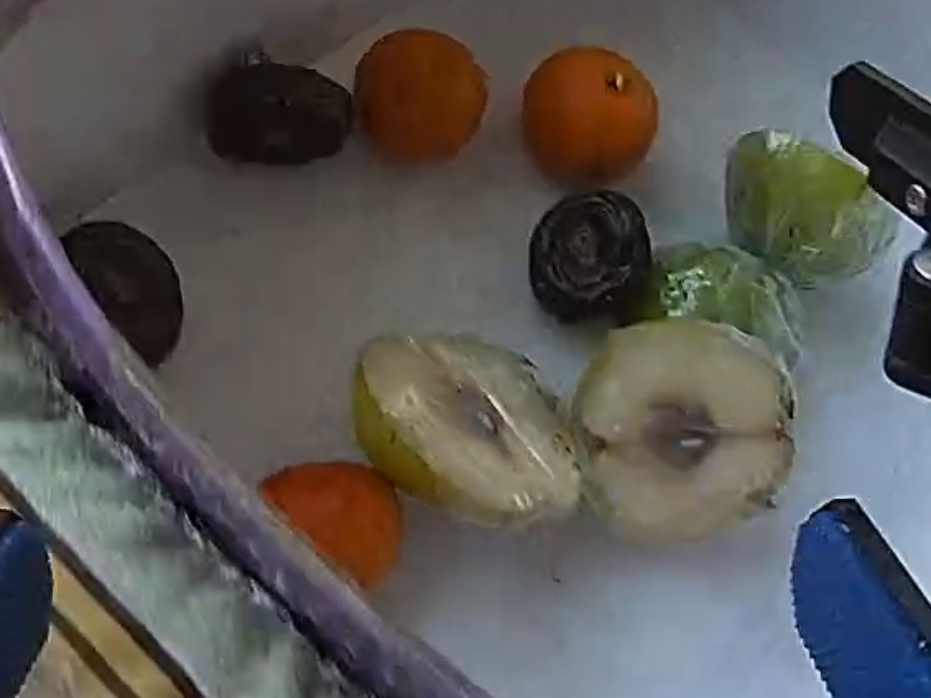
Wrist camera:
[request] Length of the small dark fruit near [270, 112] (longest side)? (in cm) No need to be exact.
[reply] 4
[request] Is the small dark fruit near [270, 112] more than 2 cm wide, edge to edge? Write 1 for yes and 0 for no.
[reply] 1
[request] What's farther from the viewpoint: the small dark fruit near [270, 112] or the dark wrinkled round fruit near [114, 260]?
[reply] small dark fruit
